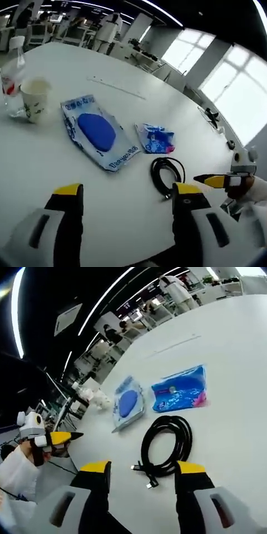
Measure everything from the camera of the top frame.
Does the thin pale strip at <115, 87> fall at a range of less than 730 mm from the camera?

yes

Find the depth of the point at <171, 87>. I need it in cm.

115.2 cm

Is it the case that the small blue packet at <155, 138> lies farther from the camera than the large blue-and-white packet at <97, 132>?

yes

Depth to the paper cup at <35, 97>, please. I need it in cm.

14.6 cm

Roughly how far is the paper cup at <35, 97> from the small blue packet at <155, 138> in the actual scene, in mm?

331 mm

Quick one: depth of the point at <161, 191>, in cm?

25.1 cm

